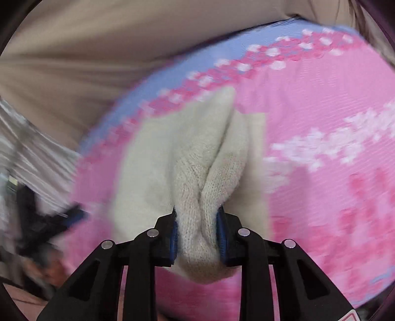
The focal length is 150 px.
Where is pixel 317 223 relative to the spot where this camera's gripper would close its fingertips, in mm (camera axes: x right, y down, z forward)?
(166, 43, 22)

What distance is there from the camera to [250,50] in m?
0.332

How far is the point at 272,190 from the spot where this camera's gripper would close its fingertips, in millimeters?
136

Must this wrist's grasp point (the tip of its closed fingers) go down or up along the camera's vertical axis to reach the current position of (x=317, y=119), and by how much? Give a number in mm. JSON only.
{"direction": "up", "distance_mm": 118}

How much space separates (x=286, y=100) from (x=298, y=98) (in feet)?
0.089

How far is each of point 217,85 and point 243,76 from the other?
71 millimetres

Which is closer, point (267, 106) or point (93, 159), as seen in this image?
point (267, 106)

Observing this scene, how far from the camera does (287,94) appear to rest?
0.800 ft

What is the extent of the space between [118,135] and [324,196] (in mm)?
616

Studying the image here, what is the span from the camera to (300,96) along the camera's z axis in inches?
8.90

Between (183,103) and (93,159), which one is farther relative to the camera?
(93,159)

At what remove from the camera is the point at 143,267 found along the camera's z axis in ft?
0.172

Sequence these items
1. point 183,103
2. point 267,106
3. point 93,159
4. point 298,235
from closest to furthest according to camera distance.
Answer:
point 298,235, point 267,106, point 183,103, point 93,159

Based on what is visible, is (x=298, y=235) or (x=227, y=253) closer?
(x=227, y=253)

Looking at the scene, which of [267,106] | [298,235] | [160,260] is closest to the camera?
[160,260]

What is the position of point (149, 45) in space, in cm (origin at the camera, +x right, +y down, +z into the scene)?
(-16.0, -41.2, 38.7)

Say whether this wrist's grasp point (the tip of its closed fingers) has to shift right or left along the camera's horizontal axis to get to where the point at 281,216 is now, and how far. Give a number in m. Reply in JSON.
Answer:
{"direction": "right", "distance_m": 0.120}

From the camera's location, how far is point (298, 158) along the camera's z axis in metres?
0.199

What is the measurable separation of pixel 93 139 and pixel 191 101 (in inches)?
25.06

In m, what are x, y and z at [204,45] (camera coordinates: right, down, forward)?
(0.027, -0.436, 0.428)

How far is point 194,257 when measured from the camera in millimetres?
80

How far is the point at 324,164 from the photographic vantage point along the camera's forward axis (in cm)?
17.2

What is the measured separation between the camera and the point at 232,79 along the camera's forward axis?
0.329 m

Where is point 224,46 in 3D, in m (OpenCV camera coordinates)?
(0.094, -0.395, 0.387)

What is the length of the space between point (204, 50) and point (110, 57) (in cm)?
35.8

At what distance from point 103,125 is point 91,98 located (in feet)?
0.542

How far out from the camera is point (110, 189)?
410 millimetres
